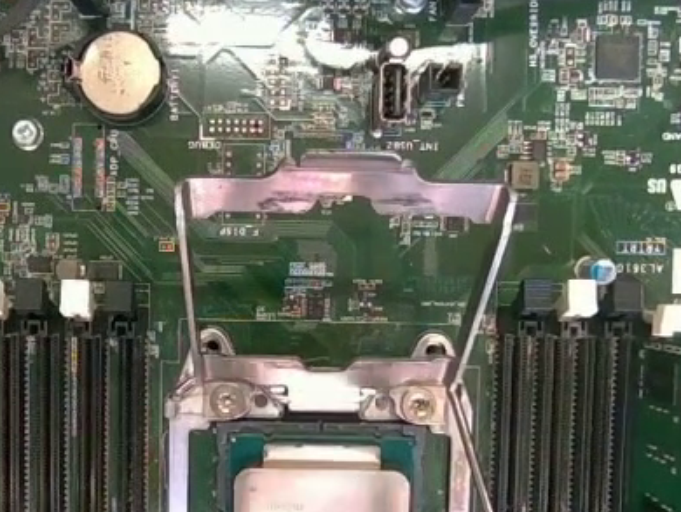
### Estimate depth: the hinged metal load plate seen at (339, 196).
Its depth is about 7 inches.

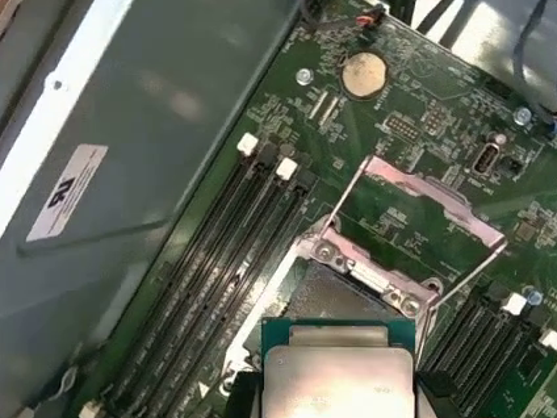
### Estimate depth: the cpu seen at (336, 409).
Its depth is about 6 inches.

